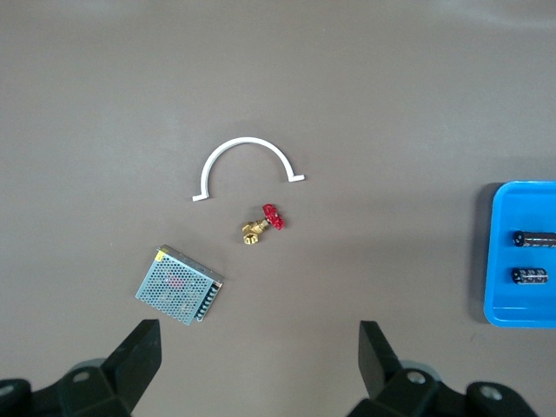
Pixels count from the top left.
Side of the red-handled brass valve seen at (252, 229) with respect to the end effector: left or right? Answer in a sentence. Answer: To reach the red-handled brass valve seen at (252, 229), the hand has to go left.
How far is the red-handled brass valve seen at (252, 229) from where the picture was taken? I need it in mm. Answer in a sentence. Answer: Along the camera's viewing axis, the red-handled brass valve seen at (252, 229) is 591 mm out.
